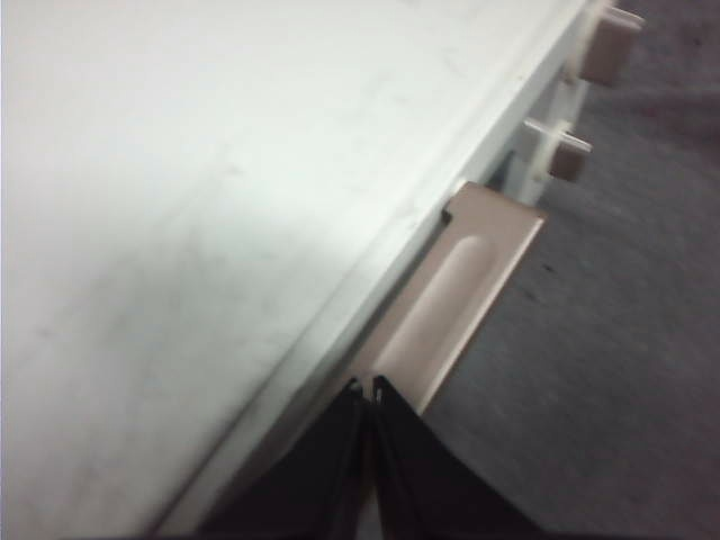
Prompt: Determine whether point (230, 82) is located at a distance greater than 0.28 m from the camera.
Response: Nope

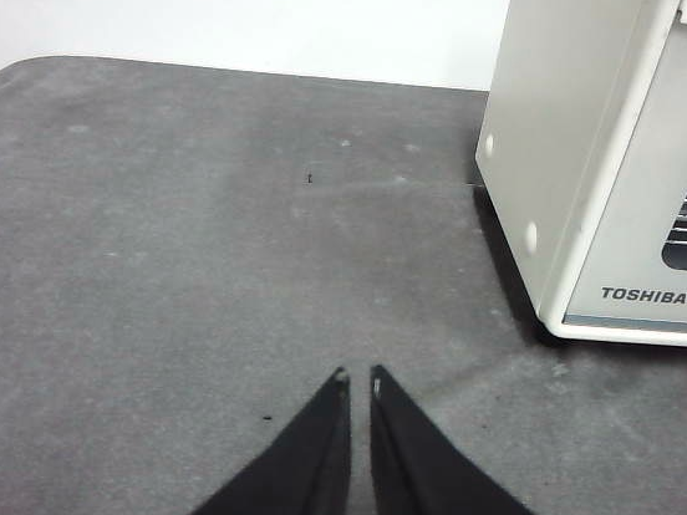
Prompt: Determine whether point (403, 404) is located at a distance greater than 0.2 m from the camera.
Response: Nope

